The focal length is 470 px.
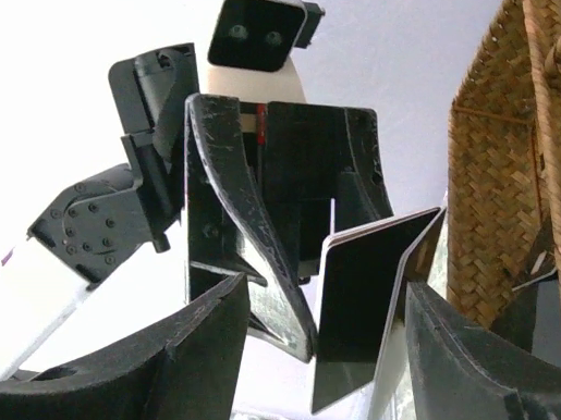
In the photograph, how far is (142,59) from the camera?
0.967 ft

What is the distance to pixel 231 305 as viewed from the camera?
0.406 ft

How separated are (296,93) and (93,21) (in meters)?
0.312

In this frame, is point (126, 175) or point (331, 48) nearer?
point (126, 175)

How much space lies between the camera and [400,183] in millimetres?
518

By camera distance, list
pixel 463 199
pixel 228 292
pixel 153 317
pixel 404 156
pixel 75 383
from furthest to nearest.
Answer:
pixel 153 317 > pixel 404 156 > pixel 463 199 > pixel 228 292 > pixel 75 383

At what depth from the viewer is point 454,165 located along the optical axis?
0.280m

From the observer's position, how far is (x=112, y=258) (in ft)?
1.065

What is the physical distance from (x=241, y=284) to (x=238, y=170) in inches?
3.32

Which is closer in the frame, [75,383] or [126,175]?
[75,383]

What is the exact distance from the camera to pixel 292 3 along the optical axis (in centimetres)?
22.6

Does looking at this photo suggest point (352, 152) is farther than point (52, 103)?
No

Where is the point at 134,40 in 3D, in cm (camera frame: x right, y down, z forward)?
(-13.9, -16.3, 48.3)

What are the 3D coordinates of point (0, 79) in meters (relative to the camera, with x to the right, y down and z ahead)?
(-0.287, -0.134, 0.532)

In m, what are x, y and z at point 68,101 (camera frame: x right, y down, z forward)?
(-0.220, -0.113, 0.532)

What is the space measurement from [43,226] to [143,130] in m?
0.091

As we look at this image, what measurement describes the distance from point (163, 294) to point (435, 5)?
1.635 feet

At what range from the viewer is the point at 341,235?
153mm

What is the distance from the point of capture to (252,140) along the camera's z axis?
0.244 m

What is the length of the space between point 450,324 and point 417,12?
393 millimetres

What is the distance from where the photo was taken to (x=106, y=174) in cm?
33.3

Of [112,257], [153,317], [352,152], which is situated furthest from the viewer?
[153,317]

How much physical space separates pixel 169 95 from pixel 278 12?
0.321 ft
